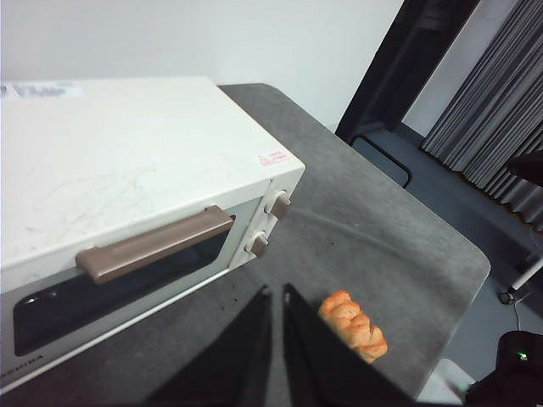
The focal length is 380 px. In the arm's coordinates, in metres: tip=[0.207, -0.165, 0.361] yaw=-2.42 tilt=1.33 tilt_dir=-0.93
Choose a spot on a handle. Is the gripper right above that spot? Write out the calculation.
Handle: pixel (106, 263)
Where the gripper would land: below the picture
Offset right in the picture ≈ -0.086 m
Offset up in the picture ≈ 0.121 m
Picture right, in the arm's axes = (cos(yaw), sin(yaw)) = (cos(-2.42), sin(-2.42)) = (-0.751, -0.661)
Picture up, in the arm's axes = (-sin(yaw), cos(yaw)) = (0.661, -0.751)
Move = offset right * picture right + offset up * picture up = -0.086 * (-0.751, -0.661) + 0.121 * (0.661, -0.751) = (0.145, -0.034) m
Target = tip + move = (0.207, -0.165) + (0.145, -0.034) = (0.352, -0.199) m
Distance to move = sqrt(0.145^2 + (-0.034)^2) = 0.149 m
Lined up (within 0.02 m)? 0.149 >= 0.02, so no
